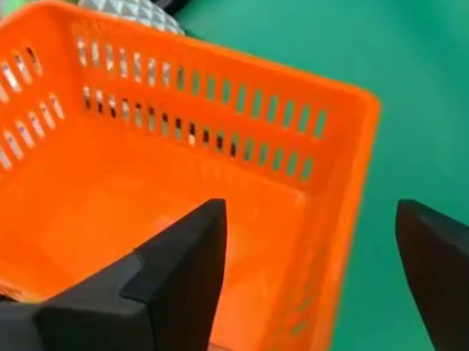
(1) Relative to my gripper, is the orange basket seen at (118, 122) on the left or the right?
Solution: Left for the orange basket seen at (118, 122).
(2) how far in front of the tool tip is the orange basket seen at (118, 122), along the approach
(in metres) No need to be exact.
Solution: Around 0.10 metres forward.
